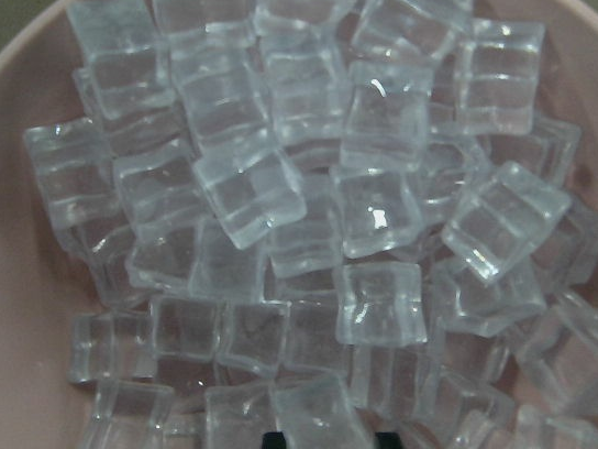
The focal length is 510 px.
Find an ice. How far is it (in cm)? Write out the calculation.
Position in the image: (506, 218)
Endpoints: (465, 260), (539, 179)
Apparent size = √((539 − 465)² + (260 − 179)²) = 110 px
Real size ≈ 3.0 cm
Depth = focal length × real size ÷ apparent size = 510 × 3.0 ÷ 110 = 13.9 cm
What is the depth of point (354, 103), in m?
0.14
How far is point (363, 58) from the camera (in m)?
0.14
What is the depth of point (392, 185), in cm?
14.5
